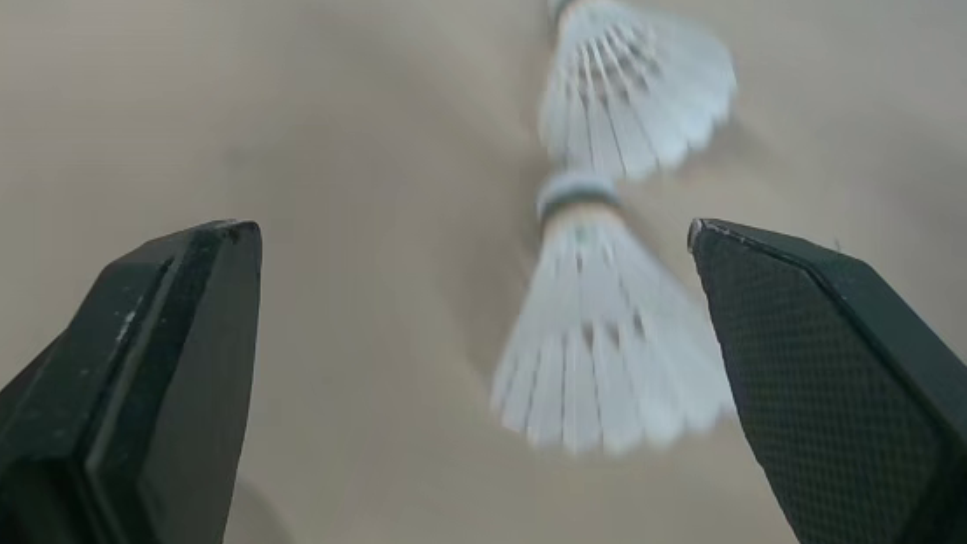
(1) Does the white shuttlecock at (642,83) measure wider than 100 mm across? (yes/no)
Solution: No.
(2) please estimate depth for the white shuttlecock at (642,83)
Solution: 21.8 cm.
